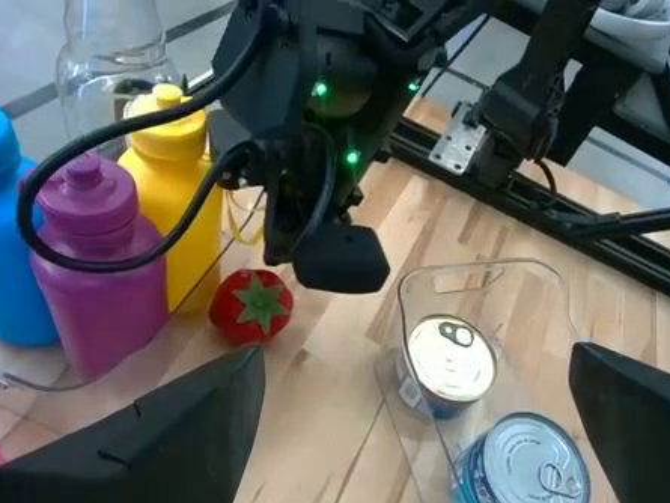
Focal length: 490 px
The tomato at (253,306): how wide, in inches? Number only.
2.5

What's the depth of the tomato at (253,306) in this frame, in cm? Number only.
38.7

